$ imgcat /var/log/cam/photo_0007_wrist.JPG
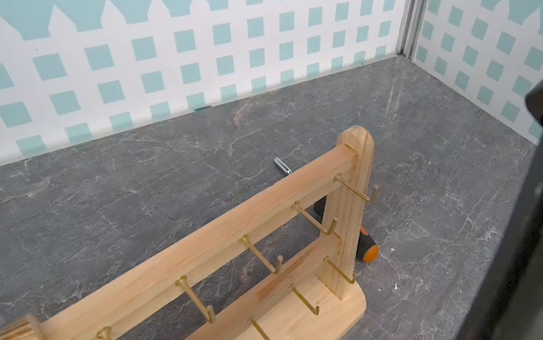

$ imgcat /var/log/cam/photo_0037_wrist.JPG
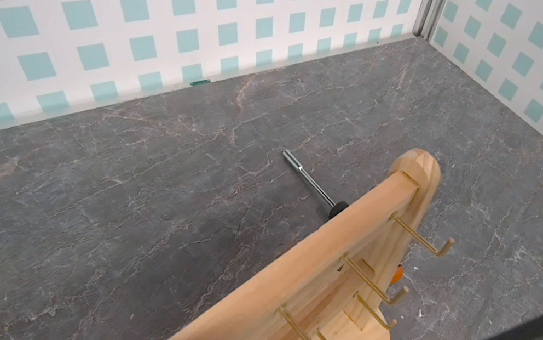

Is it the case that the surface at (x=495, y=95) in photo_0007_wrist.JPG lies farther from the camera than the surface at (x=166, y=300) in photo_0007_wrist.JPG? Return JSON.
{"result": true}

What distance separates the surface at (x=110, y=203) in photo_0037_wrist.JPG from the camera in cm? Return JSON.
{"result_cm": 40.4}

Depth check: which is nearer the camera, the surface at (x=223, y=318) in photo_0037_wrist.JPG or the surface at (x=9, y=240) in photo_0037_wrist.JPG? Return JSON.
{"result": "surface at (x=223, y=318) in photo_0037_wrist.JPG"}

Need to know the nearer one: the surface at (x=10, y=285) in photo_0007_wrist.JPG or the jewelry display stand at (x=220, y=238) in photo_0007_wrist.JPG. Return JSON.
{"result": "jewelry display stand at (x=220, y=238) in photo_0007_wrist.JPG"}

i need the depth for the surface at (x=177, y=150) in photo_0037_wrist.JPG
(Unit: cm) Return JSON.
{"result_cm": 46.2}

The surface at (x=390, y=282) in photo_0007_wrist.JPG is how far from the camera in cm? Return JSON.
{"result_cm": 38.6}

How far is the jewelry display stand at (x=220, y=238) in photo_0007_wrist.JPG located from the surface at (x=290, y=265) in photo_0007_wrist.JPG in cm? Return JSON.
{"result_cm": 10.7}

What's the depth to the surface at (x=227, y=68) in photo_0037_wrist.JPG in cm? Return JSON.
{"result_cm": 61.0}

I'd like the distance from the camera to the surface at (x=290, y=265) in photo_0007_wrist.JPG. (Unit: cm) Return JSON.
{"result_cm": 29.8}

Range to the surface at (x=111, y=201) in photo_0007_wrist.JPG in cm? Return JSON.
{"result_cm": 48.0}

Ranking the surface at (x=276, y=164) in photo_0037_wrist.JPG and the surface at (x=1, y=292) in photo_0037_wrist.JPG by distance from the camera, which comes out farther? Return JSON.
{"result": "surface at (x=276, y=164) in photo_0037_wrist.JPG"}

